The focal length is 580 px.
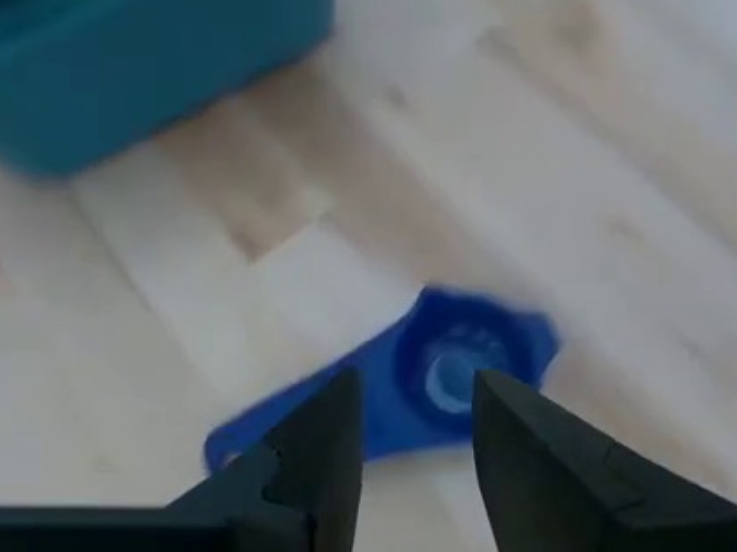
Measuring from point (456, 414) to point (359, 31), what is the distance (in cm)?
19.7

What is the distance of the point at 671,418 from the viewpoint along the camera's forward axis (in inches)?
8.37

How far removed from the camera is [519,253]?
24.3 centimetres

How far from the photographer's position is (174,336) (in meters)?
0.238

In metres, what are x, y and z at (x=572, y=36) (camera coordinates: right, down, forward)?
(0.099, -0.116, 0.287)

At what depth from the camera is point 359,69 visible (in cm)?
28.7

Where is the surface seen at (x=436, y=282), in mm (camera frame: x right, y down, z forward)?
(28, 3, 240)

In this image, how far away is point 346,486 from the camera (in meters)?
0.079

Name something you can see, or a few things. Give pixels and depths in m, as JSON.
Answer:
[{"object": "dark blue cup", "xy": [450, 370], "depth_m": 0.219}]

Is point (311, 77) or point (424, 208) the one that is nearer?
point (424, 208)

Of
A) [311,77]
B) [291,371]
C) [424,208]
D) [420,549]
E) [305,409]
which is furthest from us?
[311,77]

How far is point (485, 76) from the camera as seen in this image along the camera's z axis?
0.281 metres

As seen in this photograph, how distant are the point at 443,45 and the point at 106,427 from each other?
231 mm

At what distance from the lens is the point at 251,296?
0.796 ft

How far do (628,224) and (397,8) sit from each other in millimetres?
160

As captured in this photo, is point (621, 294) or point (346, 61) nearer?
point (621, 294)

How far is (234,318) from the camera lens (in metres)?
0.239

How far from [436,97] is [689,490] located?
0.241 meters
